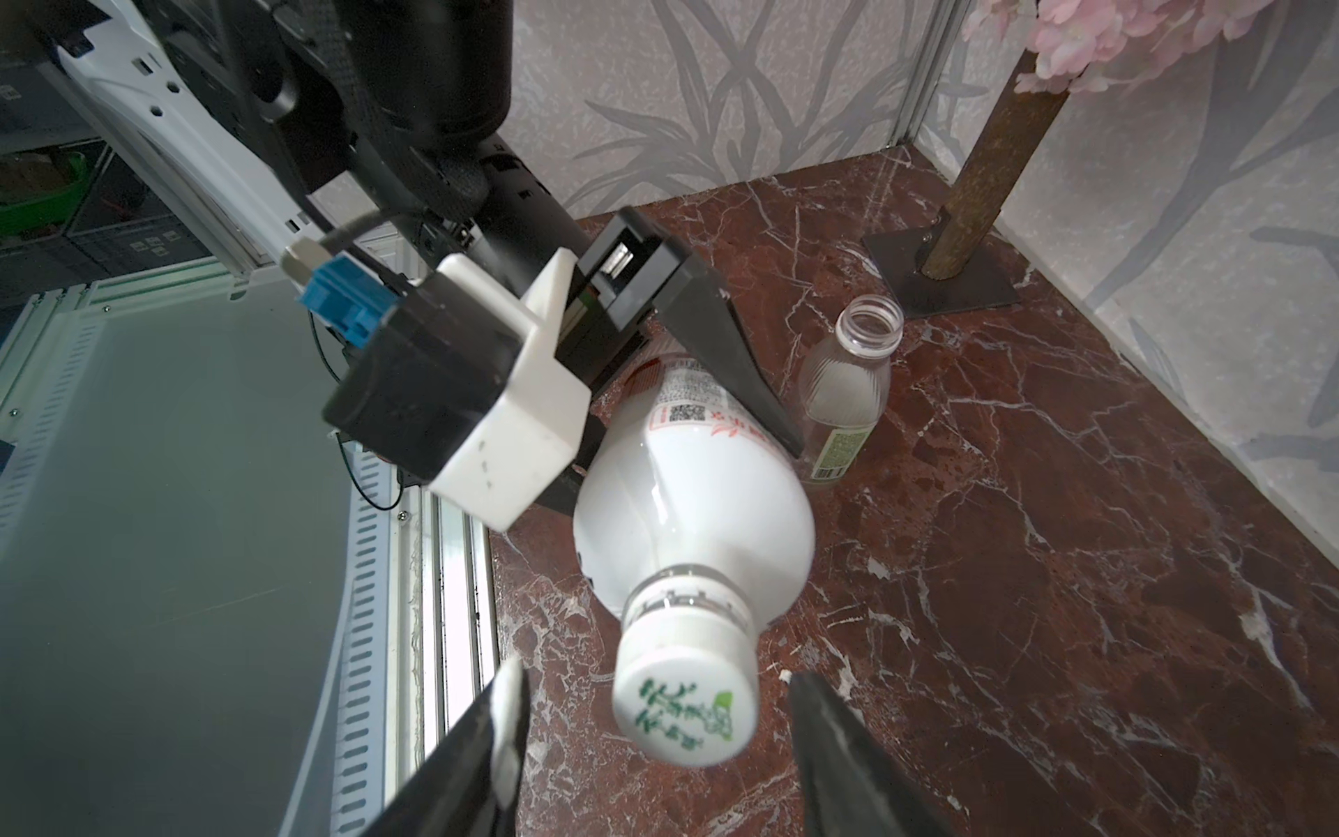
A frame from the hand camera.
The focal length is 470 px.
**With x counting up from the image's left edge, would assigning the marble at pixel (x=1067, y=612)'s x to the plain white bottle cap at pixel (x=685, y=669) by mistake give an x that is too small or too large?**
too large

**If the two objects were actually the same size, which would look smaller in the image, the plain white bottle cap at pixel (x=685, y=669) or the marble?**
the marble

**From the camera's viewpoint, would 'go left of the marble' be a good hint for finding the plain white bottle cap at pixel (x=685, y=669)?**
yes

**Flicking between left and right images of a stereo camera here, which would appear to jump less: the marble or the plain white bottle cap at pixel (x=685, y=669)?**
the marble

